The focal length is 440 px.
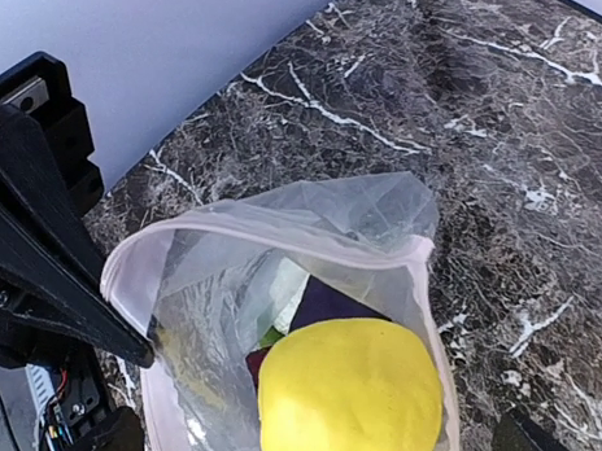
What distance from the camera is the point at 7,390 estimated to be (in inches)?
19.69

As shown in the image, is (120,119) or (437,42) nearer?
(437,42)

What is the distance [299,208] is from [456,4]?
1.092ft

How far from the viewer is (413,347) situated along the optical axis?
15.0cm

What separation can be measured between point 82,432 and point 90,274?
1.433 ft

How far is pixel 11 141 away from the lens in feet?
0.366

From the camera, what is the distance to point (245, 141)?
0.515m

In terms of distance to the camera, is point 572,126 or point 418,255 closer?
point 418,255

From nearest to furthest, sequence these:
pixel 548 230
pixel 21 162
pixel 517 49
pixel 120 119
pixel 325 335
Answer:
pixel 21 162
pixel 325 335
pixel 548 230
pixel 517 49
pixel 120 119

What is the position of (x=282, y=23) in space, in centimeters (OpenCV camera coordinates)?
(-2.9, -29.2, 59.9)

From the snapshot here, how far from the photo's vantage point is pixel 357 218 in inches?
15.60

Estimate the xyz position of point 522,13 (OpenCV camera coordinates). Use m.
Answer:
(0.264, -0.254, 0.444)

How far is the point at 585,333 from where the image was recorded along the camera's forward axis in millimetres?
297

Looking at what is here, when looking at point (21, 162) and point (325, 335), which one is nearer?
point (21, 162)

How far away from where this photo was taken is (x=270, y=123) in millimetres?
511

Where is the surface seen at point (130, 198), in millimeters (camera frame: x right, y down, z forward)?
(-223, -34, 551)

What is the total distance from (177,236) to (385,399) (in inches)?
3.40

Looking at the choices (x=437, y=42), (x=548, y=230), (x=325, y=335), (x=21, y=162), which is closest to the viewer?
(x=21, y=162)

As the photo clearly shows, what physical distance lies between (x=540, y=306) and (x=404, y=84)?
276 mm

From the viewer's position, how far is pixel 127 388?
17.11 inches

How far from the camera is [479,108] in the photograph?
1.368 ft

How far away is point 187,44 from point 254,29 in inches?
3.99

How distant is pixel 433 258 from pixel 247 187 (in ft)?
0.716
